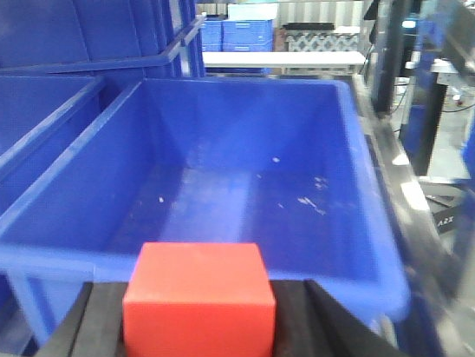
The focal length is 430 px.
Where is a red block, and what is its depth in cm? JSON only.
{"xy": [198, 304], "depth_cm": 9.1}
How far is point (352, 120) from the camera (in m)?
0.561
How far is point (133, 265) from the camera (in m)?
0.348
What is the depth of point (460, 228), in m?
0.464
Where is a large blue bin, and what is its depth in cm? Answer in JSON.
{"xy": [276, 174], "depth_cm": 75.9}
